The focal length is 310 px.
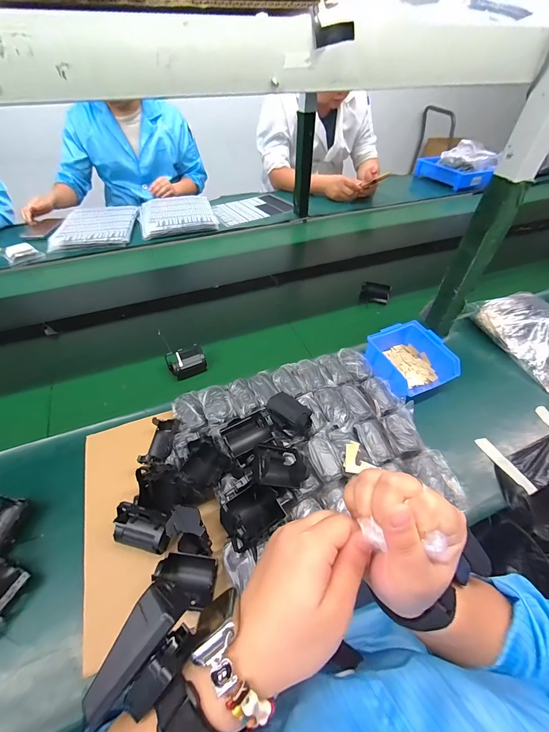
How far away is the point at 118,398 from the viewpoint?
1.850 feet

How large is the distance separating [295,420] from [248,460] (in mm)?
90

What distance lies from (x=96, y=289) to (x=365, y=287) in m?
1.179

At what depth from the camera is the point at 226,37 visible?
0.855 ft

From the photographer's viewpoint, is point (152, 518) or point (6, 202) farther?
point (6, 202)

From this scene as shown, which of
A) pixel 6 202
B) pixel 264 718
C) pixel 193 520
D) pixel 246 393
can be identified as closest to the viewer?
pixel 264 718

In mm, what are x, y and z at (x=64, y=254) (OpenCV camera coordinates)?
(-645, -343, 938)

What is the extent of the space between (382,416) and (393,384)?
7.0cm

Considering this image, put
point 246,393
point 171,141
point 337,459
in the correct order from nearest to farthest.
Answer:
point 337,459, point 246,393, point 171,141

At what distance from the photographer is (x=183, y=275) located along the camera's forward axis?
1.419m

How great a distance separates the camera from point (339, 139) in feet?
4.489

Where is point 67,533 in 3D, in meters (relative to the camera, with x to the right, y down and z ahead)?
(-0.275, 0.222, 0.406)

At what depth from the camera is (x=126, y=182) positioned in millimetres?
1330

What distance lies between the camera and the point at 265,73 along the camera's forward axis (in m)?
0.286

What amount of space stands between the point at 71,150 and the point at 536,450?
1.768 meters

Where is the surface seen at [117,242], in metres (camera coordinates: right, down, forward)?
(-0.491, -0.387, 0.957)

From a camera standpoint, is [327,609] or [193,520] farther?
[193,520]

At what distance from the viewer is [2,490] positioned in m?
0.420

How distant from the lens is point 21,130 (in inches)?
53.34

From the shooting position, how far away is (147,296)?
1.454 meters

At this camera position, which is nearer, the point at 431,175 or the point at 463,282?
the point at 463,282

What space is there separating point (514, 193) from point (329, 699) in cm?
64.6

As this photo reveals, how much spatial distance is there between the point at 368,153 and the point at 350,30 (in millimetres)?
1448
